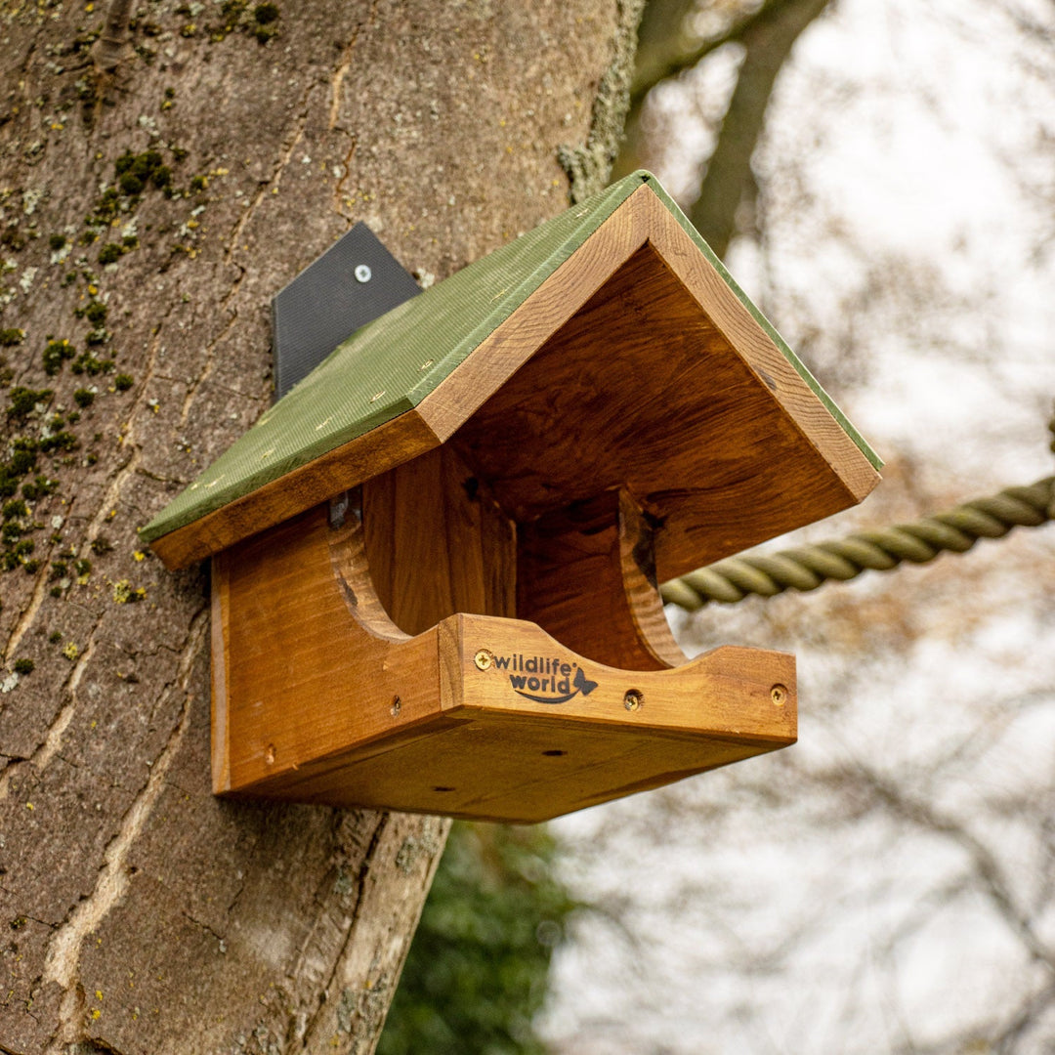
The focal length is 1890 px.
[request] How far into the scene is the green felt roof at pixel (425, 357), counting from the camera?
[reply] 67.8 centimeters
